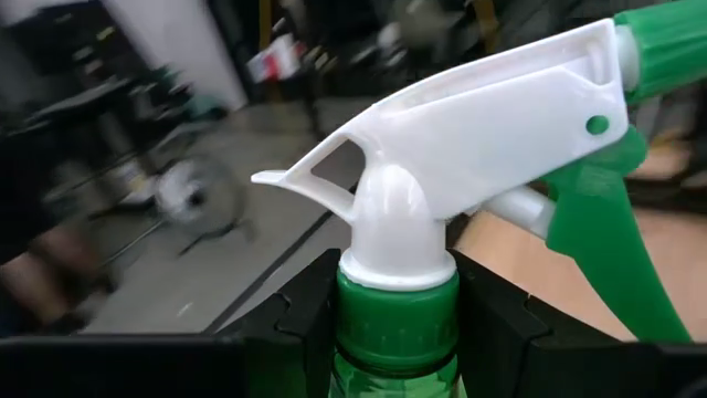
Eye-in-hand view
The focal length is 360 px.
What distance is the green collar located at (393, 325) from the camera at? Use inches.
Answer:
I'd estimate 3.0 in.
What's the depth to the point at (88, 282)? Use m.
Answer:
Maybe 2.250 m.
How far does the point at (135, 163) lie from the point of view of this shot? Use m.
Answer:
Looks like 3.221 m.
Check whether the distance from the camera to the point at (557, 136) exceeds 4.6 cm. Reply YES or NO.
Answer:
YES.
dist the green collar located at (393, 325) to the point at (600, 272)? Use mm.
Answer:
That's roughly 60 mm.
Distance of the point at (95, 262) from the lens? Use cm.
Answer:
The point at (95, 262) sits about 230.1 cm away.
